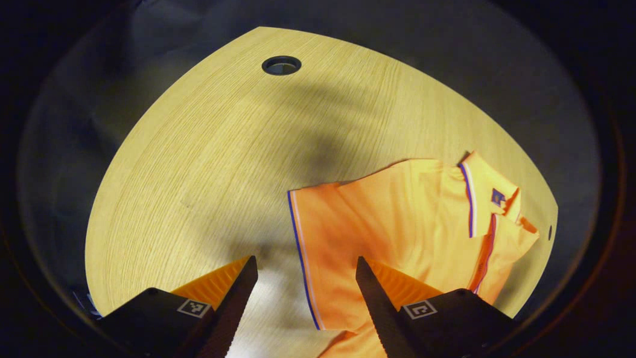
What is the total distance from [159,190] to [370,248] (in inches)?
8.82

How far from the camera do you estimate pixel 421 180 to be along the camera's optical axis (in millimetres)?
185

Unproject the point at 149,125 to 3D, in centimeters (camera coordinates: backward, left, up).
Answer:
(-17.4, 22.2, 8.3)

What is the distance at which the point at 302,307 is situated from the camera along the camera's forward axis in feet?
0.451

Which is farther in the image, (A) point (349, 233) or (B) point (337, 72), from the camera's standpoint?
(B) point (337, 72)

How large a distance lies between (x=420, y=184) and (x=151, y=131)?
0.328 metres

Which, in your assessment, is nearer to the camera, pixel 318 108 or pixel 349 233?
pixel 349 233

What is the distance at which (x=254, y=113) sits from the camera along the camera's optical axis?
0.622 ft

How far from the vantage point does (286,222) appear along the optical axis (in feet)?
0.527

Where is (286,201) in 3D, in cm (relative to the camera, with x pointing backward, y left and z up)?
(-16.6, 2.7, -2.2)

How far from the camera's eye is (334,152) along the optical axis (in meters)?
0.185

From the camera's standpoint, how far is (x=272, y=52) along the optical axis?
0.226 m

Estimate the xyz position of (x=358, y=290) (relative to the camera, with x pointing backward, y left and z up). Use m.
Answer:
(-0.148, -0.038, -0.115)

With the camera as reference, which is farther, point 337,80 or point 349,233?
point 337,80

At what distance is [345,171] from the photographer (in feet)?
0.590

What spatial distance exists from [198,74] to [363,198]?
29.2 cm

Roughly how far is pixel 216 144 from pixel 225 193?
6.0cm

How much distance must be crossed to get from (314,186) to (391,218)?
0.081 m

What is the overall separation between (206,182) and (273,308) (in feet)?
0.489

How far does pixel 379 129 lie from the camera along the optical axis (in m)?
0.199

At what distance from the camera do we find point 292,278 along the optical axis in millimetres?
146
